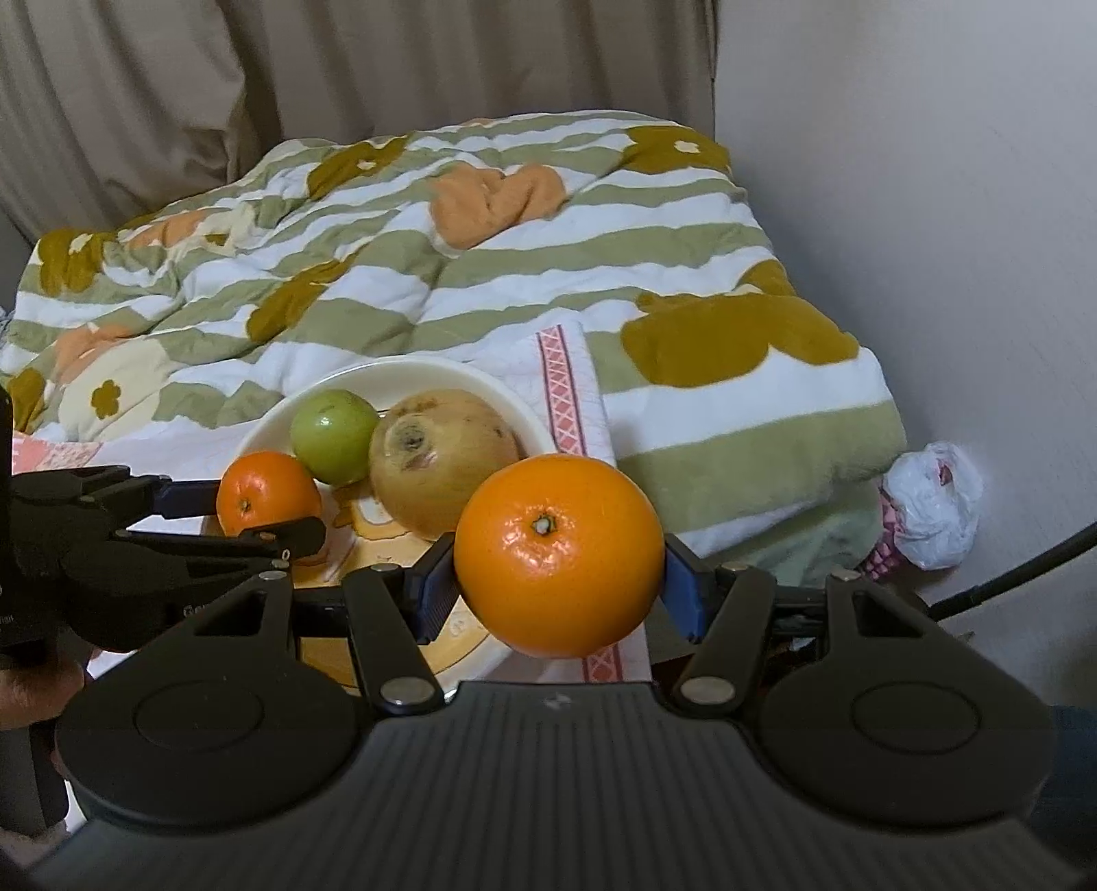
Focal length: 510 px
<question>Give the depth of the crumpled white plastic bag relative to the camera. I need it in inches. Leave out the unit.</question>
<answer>19.3</answer>
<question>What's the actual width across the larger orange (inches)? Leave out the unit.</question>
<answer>1.9</answer>
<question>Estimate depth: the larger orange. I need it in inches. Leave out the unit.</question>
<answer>4.2</answer>
